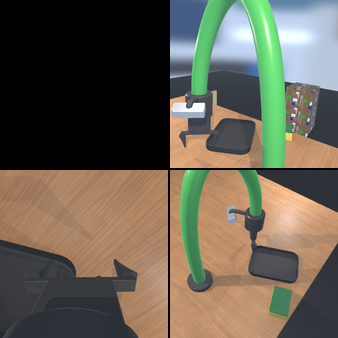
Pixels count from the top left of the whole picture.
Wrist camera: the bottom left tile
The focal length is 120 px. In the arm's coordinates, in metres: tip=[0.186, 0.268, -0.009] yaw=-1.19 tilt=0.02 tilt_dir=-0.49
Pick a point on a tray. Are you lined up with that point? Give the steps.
Tray: pixel (12, 283)
Spot straight below the gripper: (84, 254)
Gap right in the image: about -0.118 m
Gap up in the image: about -0.048 m
Image right, in the arm's axes = (cos(yaw), sin(yaw)) = (cos(-1.19), sin(-1.19)) = (0.372, -0.928)
Image up, in the arm's axes = (-sin(yaw), cos(yaw)) = (0.928, 0.372)
Move = gap right * image right + gap up * image up = -0.118 * (0.372, -0.928) + (-0.048) * (0.928, 0.372) = (-0.088, 0.092) m
Target = tip + move = (0.186, 0.268) + (-0.088, 0.092) = (0.098, 0.360) m
Distance to move = sqrt((-0.088)^2 + 0.092^2) = 0.127 m
Lined up (within 0.02 m)? 0.127 >= 0.02, so no
